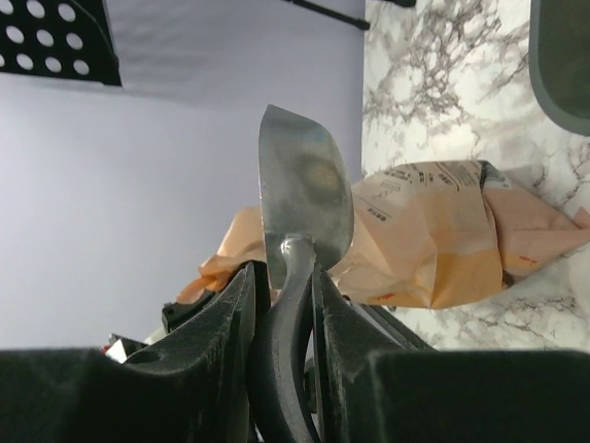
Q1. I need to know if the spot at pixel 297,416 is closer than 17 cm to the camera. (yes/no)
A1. Yes

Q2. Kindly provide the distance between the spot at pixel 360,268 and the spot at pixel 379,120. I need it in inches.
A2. 18.7 in

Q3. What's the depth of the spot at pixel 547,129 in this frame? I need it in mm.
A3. 314 mm

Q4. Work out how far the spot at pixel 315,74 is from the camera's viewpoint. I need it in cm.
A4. 81.1 cm

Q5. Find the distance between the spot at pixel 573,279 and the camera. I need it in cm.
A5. 28.8 cm

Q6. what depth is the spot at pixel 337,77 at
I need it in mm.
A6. 816 mm

